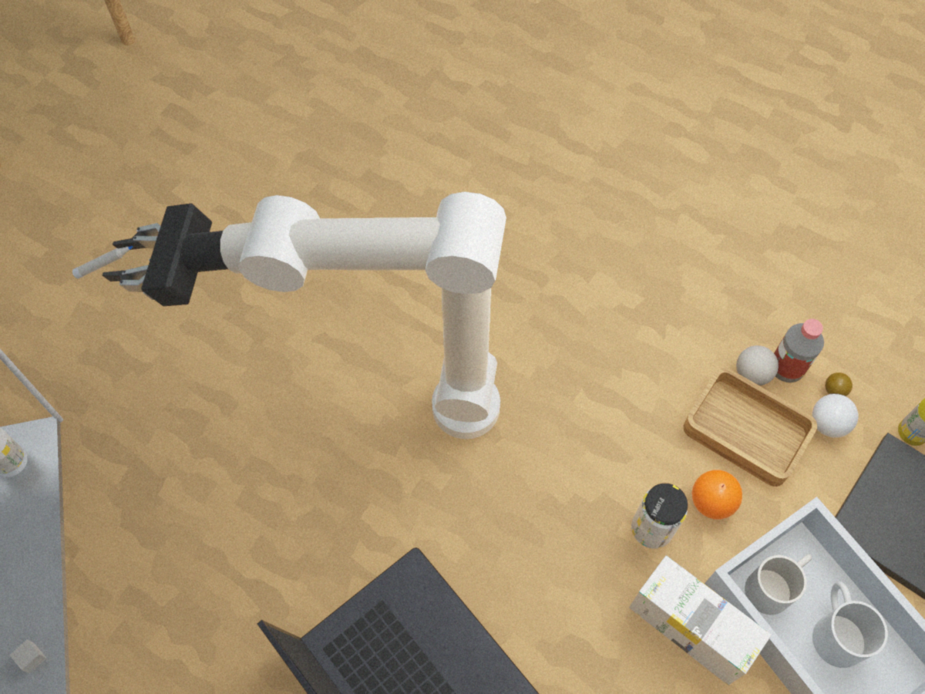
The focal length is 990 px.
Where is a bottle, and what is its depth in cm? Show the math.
Position in the image: (798, 350)
Endpoints: (782, 339), (814, 360)
Span in the image = √((814 − 782)² + (360 − 339)²) = 38 px
True span ≈ 5.9 cm
Distance from the camera = focal length × true span ÷ span in the image = 990 × 5.9 ÷ 38 = 153.7 cm
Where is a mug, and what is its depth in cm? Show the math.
Position in the image: (776, 584)
Endpoints: (751, 603), (811, 555)
Span in the image = √((811 − 751)² + (603 − 555)²) = 77 px
True span ≈ 11.2 cm
Distance from the camera = focal length × true span ÷ span in the image = 990 × 11.2 ÷ 77 = 144.0 cm
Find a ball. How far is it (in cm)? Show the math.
Position in the image: (835, 416)
Endpoints: (827, 396), (843, 435)
Span in the image = √((843 − 827)² + (435 − 396)²) = 42 px
True span ≈ 6.6 cm
Distance from the camera = focal length × true span ÷ span in the image = 990 × 6.6 ÷ 42 = 155.6 cm
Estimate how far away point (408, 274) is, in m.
1.758
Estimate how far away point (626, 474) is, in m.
1.584
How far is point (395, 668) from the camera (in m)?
1.433
